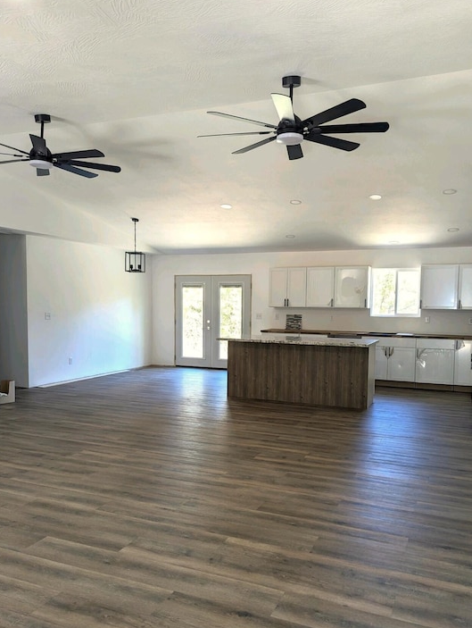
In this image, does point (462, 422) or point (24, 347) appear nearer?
point (462, 422)

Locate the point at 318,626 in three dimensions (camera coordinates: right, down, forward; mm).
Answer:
(365, 1374, 2209)

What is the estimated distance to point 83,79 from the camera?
4.41m

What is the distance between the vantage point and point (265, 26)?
3519 mm

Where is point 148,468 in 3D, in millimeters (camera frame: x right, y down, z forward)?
(-751, 1327, 4381)

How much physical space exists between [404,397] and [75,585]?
6.63m

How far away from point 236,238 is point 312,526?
24.2 ft

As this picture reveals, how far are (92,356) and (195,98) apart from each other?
626 centimetres

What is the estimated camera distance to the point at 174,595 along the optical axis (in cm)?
243

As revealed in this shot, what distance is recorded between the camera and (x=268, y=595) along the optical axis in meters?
2.46

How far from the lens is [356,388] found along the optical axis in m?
7.16

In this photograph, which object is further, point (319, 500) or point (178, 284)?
point (178, 284)

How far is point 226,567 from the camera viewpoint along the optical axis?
271 cm

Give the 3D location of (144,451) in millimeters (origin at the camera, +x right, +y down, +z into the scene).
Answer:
(-872, 1318, 4894)

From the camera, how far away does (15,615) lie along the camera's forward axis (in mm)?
2266

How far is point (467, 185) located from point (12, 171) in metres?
6.46

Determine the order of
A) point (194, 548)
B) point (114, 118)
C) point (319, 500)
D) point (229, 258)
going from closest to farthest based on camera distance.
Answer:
point (194, 548) < point (319, 500) < point (114, 118) < point (229, 258)

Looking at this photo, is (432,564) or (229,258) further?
(229,258)

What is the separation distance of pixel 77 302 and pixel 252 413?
4.43m

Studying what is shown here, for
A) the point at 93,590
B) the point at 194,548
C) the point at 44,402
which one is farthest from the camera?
the point at 44,402

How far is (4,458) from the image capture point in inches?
184

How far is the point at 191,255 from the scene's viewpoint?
37.7ft

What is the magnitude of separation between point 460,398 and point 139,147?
6.04m
